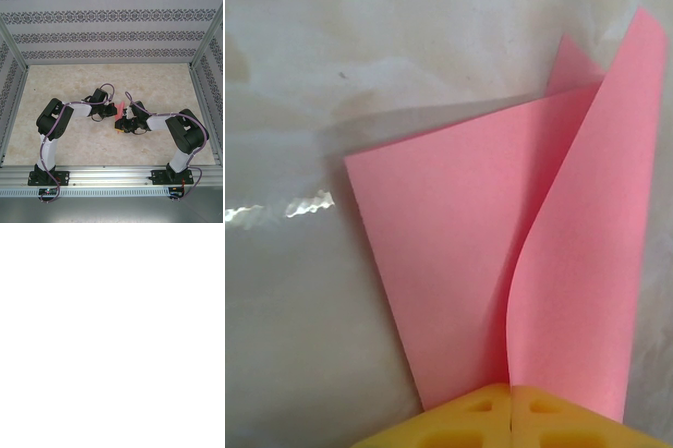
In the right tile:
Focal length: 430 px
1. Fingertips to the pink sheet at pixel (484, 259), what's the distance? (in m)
0.035 metres
